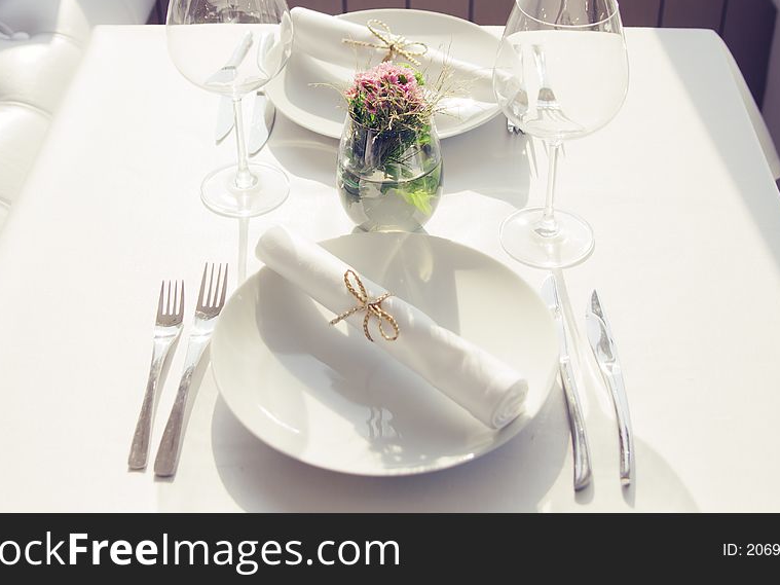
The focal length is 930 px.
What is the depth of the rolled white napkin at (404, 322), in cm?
68.0
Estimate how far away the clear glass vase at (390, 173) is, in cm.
80.8
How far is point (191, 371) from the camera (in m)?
0.736
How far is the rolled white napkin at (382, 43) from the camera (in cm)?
103.7
